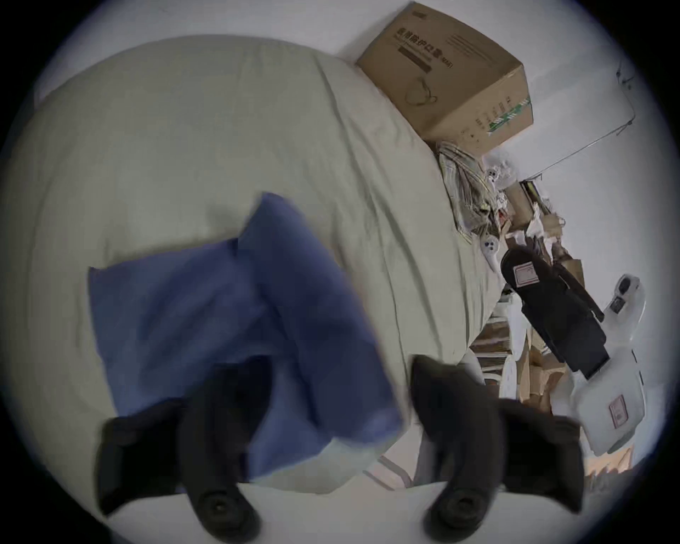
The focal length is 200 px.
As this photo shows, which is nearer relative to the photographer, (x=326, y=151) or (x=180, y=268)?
(x=180, y=268)

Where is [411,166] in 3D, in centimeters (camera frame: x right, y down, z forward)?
(16.5, -24.6, 40.8)

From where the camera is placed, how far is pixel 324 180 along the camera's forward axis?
0.24 metres

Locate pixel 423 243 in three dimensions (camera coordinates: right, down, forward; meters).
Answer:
(0.142, -0.050, 0.323)

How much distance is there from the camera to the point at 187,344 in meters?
0.11

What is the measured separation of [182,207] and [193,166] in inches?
2.19

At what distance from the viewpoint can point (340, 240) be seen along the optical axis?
0.23 m

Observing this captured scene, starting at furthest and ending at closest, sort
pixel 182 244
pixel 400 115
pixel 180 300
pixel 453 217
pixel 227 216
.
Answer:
1. pixel 400 115
2. pixel 453 217
3. pixel 227 216
4. pixel 182 244
5. pixel 180 300

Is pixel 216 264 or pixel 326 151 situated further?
pixel 326 151

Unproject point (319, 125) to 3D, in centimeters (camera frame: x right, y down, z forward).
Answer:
(-3.6, -25.0, 28.1)

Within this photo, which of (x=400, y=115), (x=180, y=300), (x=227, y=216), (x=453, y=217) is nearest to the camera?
(x=180, y=300)

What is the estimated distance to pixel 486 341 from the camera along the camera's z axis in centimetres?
89.8

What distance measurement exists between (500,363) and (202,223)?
0.95 meters

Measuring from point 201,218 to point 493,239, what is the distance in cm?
69.5

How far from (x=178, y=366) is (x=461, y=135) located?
37.75 inches

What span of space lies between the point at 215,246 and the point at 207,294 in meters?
0.04

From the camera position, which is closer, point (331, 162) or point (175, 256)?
point (175, 256)

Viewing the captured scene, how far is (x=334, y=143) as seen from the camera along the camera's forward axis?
0.28m

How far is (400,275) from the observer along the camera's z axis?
0.26 m

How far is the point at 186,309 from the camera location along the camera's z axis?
0.391 feet

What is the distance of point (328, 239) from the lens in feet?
0.72

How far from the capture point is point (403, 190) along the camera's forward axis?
34.6 cm

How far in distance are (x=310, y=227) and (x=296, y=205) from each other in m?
0.03
